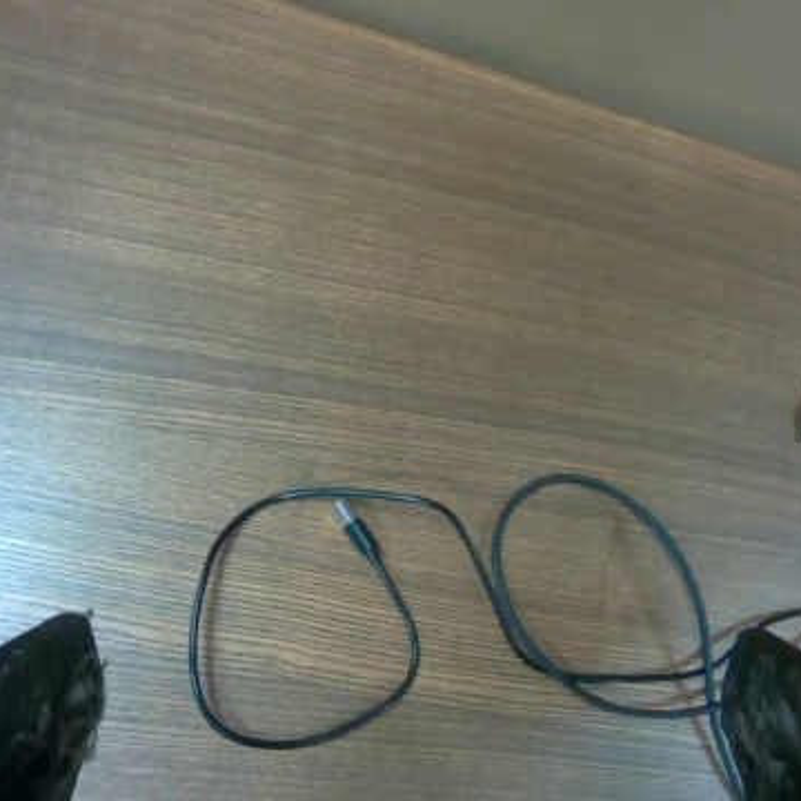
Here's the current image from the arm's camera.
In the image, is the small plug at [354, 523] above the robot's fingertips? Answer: yes
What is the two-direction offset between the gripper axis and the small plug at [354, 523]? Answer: left: 3.2 cm and down: 13.5 cm
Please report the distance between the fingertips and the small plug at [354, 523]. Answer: ~25.9 cm
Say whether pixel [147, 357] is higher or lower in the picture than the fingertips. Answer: higher
